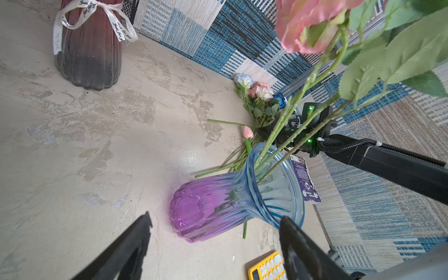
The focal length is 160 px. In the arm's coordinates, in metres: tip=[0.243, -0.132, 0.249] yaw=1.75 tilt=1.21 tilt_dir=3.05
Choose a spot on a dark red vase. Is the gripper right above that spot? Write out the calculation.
Dark red vase: at (89, 55)
Spot straight below the gripper: (123, 251)
Gap right in the image ≈ -0.153 m
Gap up in the image ≈ 0.247 m
Image right, in the arm's axes = (cos(yaw), sin(yaw)) = (cos(1.75), sin(1.75)) = (-0.178, 0.984)
Image up, in the arm's axes = (-sin(yaw), cos(yaw)) = (-0.984, -0.178)
Move = gap right × image right + gap up × image up = -0.153 × (-0.178, 0.984) + 0.247 × (-0.984, -0.178) = (-0.216, -0.195) m
Goal = tip + move = (0.243, -0.132) + (-0.216, -0.195) = (0.027, -0.327) m
Distance to move = √((-0.216)² + (-0.195)²) = 0.291 m
Lined up (within 0.02 m)? 0.291 ≥ 0.02, so no
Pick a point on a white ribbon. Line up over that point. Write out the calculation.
White ribbon: at (118, 25)
Spot straight below the gripper: (123, 251)
Gap right in the image ≈ -0.123 m
Gap up in the image ≈ 0.248 m
Image right, in the arm's axes = (cos(yaw), sin(yaw)) = (cos(1.75), sin(1.75)) = (-0.178, 0.984)
Image up, in the arm's axes = (-sin(yaw), cos(yaw)) = (-0.984, -0.178)
Move = gap right × image right + gap up × image up = -0.123 × (-0.178, 0.984) + 0.248 × (-0.984, -0.178) = (-0.222, -0.165) m
Goal = tip + move = (0.243, -0.132) + (-0.222, -0.165) = (0.021, -0.297) m
Distance to move = √((-0.222)² + (-0.165)²) = 0.277 m
Already lined up (within 0.02 m)? 0.277 ≥ 0.02, so no
